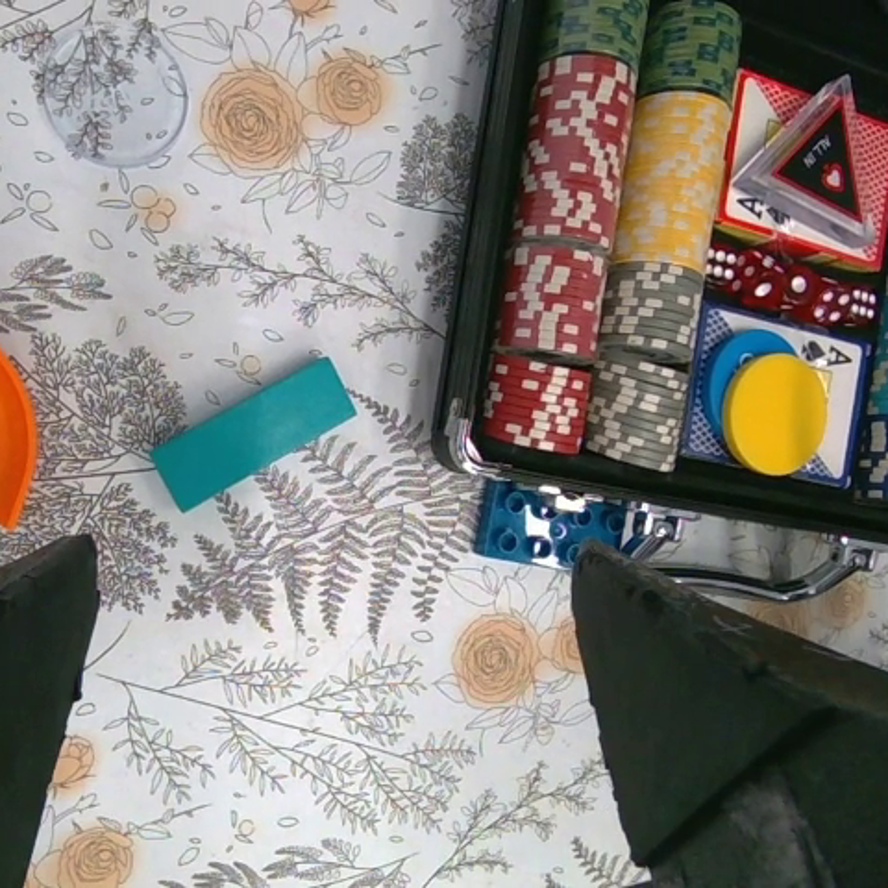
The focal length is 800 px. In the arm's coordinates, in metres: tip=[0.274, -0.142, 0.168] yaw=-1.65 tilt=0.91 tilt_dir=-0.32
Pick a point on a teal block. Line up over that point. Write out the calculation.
Teal block: pixel (298, 407)
Spot straight below the gripper: (212, 502)
Offset right in the image ≈ 0.030 m
Offset up in the image ≈ 0.036 m
Image right, in the arm's axes = (cos(yaw), sin(yaw)) = (cos(-1.65), sin(-1.65)) = (-0.079, -0.997)
Image up, in the arm's axes = (-sin(yaw), cos(yaw)) = (0.997, -0.079)
Move = offset right · image right + offset up · image up = 0.030 · (-0.079, -0.997) + 0.036 · (0.997, -0.079) = (0.034, -0.033) m
Target = tip + move = (0.274, -0.142) + (0.034, -0.033) = (0.308, -0.175) m
Distance to move = √(0.034² + (-0.033)²) = 0.047 m
Already lined up (within 0.02 m)? 0.047 ≥ 0.02, so no
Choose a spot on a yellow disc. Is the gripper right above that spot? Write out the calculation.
Yellow disc: pixel (774, 411)
Spot straight below the gripper: (212, 502)
Offset right in the image ≈ 0.222 m
Offset up in the image ≈ 0.035 m
Image right, in the arm's axes = (cos(yaw), sin(yaw)) = (cos(-1.65), sin(-1.65)) = (-0.079, -0.997)
Image up, in the arm's axes = (-sin(yaw), cos(yaw)) = (0.997, -0.079)
Move = offset right · image right + offset up · image up = 0.222 · (-0.079, -0.997) + 0.035 · (0.997, -0.079) = (0.017, -0.224) m
Target = tip + move = (0.274, -0.142) + (0.017, -0.224) = (0.291, -0.366) m
Distance to move = √(0.017² + (-0.224)²) = 0.225 m
Lined up (within 0.02 m)? 0.225 ≥ 0.02, so no
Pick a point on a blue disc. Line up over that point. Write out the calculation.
Blue disc: pixel (757, 343)
Spot straight below the gripper: (212, 502)
Offset right in the image ≈ 0.218 m
Offset up in the image ≈ 0.063 m
Image right, in the arm's axes = (cos(yaw), sin(yaw)) = (cos(-1.65), sin(-1.65)) = (-0.079, -0.997)
Image up, in the arm's axes = (-sin(yaw), cos(yaw)) = (0.997, -0.079)
Move = offset right · image right + offset up · image up = 0.218 · (-0.079, -0.997) + 0.063 · (0.997, -0.079) = (0.046, -0.222) m
Target = tip + move = (0.274, -0.142) + (0.046, -0.222) = (0.320, -0.364) m
Distance to move = √(0.046² + (-0.222)²) = 0.227 m
Already lined up (within 0.02 m)? 0.227 ≥ 0.02, so no
